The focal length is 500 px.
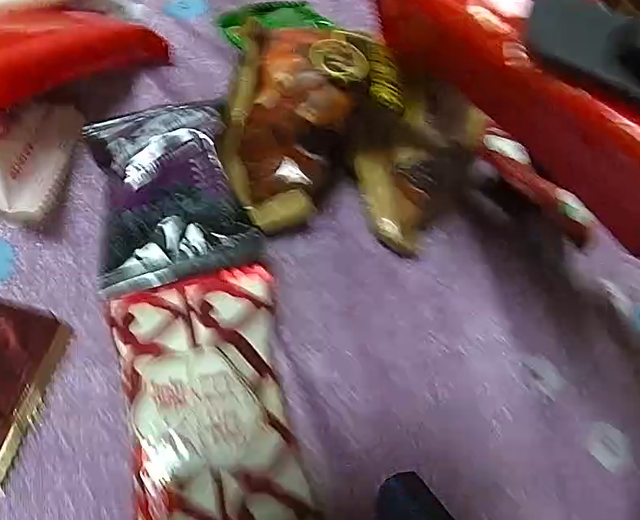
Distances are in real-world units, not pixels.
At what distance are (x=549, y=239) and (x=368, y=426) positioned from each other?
126 mm

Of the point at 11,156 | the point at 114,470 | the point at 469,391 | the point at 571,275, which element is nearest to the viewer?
the point at 114,470

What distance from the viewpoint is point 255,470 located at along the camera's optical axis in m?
0.11

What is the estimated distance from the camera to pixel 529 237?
0.20 m

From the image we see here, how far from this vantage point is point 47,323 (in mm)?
114

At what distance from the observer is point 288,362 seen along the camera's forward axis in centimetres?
13.5

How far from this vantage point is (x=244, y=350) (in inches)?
4.80

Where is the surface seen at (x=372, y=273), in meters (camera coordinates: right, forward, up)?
(0.017, 0.161, -0.004)

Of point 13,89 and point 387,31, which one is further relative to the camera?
point 387,31

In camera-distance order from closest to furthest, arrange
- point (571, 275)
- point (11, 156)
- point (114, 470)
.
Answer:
point (114, 470) → point (11, 156) → point (571, 275)

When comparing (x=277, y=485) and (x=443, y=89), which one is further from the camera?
(x=443, y=89)

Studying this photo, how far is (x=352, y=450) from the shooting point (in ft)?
0.42

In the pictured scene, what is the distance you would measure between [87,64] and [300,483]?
0.14 m

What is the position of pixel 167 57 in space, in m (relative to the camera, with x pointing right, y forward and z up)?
(-0.054, 0.180, 0.080)

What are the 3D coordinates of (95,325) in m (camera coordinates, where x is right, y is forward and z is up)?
(-0.058, 0.122, -0.017)

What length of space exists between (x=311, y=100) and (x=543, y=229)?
4.73 inches

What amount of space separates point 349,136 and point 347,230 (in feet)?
0.10

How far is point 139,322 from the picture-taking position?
11.6 cm

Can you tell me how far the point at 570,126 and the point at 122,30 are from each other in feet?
0.47

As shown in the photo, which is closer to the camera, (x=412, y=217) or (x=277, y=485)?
(x=277, y=485)

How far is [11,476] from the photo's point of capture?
0.09 meters

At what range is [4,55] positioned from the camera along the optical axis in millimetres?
113

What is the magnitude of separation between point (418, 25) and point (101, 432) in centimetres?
13.3
